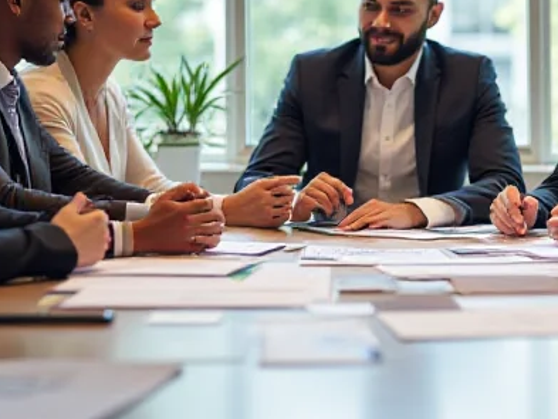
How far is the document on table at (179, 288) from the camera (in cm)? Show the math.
Endpoints: (69, 295), (331, 287)
Physical size ≈ 38.3 cm
Size in the image = √((331 - 69)² + (295 - 287)²) = 262 px
Focal length ≈ 1330 px
Distance from the camera = focal length × physical size / size in the image = 1330 × 38.3 / 262 = 194.4 cm
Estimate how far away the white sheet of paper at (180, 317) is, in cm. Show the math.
Endpoints: (147, 318), (222, 318)
Physical size ≈ 9.7 cm
Size in the image = 222 - 147 = 75 px
Distance from the camera = focal length × physical size / size in the image = 1330 × 9.7 / 75 = 172.0 cm
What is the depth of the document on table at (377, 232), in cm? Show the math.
Endpoints: (290, 227), (440, 235)
Physical size ≈ 34.2 cm
Size in the image = √((440 - 290)² + (235 - 227)²) = 150 px
Distance from the camera = focal length × physical size / size in the image = 1330 × 34.2 / 150 = 303.2 cm
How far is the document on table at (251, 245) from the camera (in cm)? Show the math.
Endpoints: (216, 245), (283, 248)
Physical size ≈ 13.3 cm
Size in the image = √((283 - 216)² + (248 - 245)²) = 67 px
Distance from the camera = focal length × physical size / size in the image = 1330 × 13.3 / 67 = 264.0 cm
